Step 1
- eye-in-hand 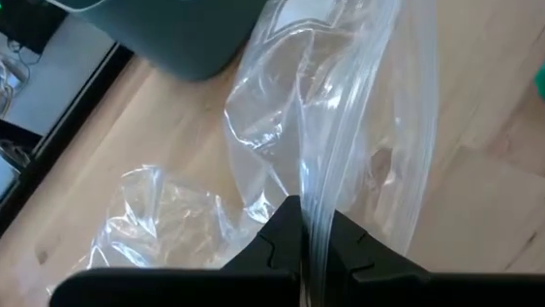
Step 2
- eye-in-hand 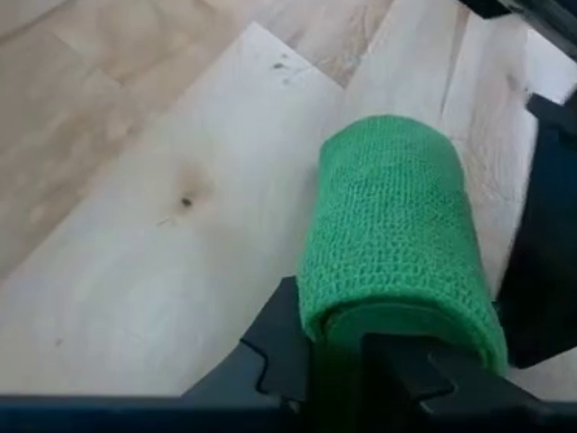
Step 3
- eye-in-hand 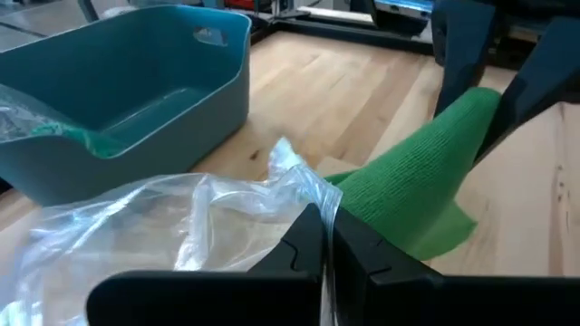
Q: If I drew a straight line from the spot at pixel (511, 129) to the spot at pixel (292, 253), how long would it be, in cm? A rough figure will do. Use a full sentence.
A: The 3D distance between the spot at pixel (511, 129) and the spot at pixel (292, 253) comes to 13 centimeters.
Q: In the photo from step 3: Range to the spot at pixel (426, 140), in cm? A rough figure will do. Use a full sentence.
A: Relative to the camera, the spot at pixel (426, 140) sits at a depth of 13 centimeters.
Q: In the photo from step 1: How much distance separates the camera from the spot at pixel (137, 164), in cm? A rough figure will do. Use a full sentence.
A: The depth of the spot at pixel (137, 164) is 31 centimeters.
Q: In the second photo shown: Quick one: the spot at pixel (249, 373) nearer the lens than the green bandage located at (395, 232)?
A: yes
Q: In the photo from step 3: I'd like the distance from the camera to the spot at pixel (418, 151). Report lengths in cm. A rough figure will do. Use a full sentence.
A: The range from the camera to the spot at pixel (418, 151) is 13 centimeters.
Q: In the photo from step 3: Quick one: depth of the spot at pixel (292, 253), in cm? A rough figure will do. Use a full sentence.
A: The spot at pixel (292, 253) sits 7 centimeters from the camera.
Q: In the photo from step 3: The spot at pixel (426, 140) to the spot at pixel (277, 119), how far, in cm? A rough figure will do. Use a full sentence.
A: Measured in 3D, the distance from the spot at pixel (426, 140) to the spot at pixel (277, 119) is 28 centimeters.
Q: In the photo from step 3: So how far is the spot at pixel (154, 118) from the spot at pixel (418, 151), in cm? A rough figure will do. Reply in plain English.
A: Straight-line distance, the spot at pixel (154, 118) to the spot at pixel (418, 151): 37 centimeters.
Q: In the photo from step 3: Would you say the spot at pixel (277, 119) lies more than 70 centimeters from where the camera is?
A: no
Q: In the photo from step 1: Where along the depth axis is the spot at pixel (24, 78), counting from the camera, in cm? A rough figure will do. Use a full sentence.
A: The z-distance from the camera to the spot at pixel (24, 78) is 252 centimeters.
